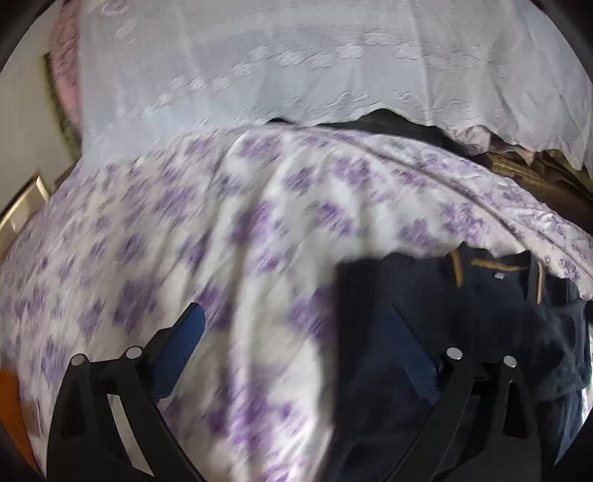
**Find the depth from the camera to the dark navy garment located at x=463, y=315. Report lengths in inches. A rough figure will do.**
Looks like 6 inches.

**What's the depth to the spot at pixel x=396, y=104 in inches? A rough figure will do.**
Roughly 14 inches.

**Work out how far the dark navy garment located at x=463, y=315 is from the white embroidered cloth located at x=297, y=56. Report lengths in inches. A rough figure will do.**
Roughly 19 inches.

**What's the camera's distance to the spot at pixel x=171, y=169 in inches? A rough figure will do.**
About 14 inches.

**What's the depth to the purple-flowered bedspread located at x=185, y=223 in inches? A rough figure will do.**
About 10 inches.

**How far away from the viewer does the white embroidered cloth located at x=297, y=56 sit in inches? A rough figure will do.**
I'd estimate 13 inches.

